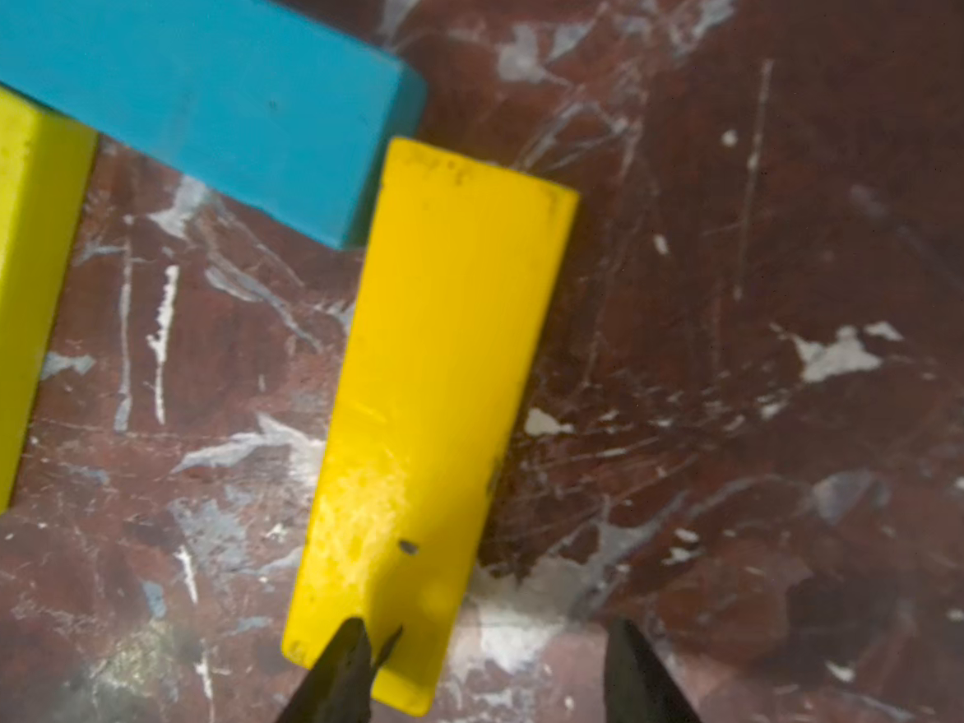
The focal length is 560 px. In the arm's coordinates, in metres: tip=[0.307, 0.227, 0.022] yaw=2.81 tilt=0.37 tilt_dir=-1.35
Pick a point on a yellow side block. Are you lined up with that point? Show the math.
Yellow side block: pixel (437, 410)
Spot straight below the gripper: (501, 587)
Error right in the picture: about -0.009 m
Error up in the picture: about 0.038 m
Picture right, in the arm's axes = (cos(yaw), sin(yaw)) = (cos(2.81), sin(2.81)) = (-0.946, 0.326)
Picture up, in the arm's axes = (-sin(yaw), cos(yaw)) = (-0.326, -0.946)
Move = error right * picture right + error up * picture up = -0.009 * (-0.946, 0.326) + 0.038 * (-0.326, -0.946) = (-0.004, -0.039) m
Target = tip + move = (0.307, 0.227) + (-0.004, -0.039) = (0.303, 0.188) m
Distance to move = sqrt((-0.004)^2 + (-0.039)^2) = 0.039 m
Lined up (within 0.02 m)? 0.039 >= 0.02, so no
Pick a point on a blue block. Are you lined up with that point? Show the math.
Blue block: pixel (156, 51)
Spot straight below the gripper: (501, 587)
Error right in the picture: about -0.055 m
Error up in the picture: about 0.092 m
Picture right, in the arm's axes = (cos(yaw), sin(yaw)) = (cos(2.81), sin(2.81)) = (-0.946, 0.326)
Picture up, in the arm's axes = (-sin(yaw), cos(yaw)) = (-0.326, -0.946)
Move = error right * picture right + error up * picture up = -0.055 * (-0.946, 0.326) + 0.092 * (-0.326, -0.946) = (0.022, -0.105) m
Target = tip + move = (0.307, 0.227) + (0.022, -0.105) = (0.329, 0.122) m
Distance to move = sqrt(0.022^2 + (-0.105)^2) = 0.107 m
Lined up (within 0.02 m)? 0.107 >= 0.02, so no
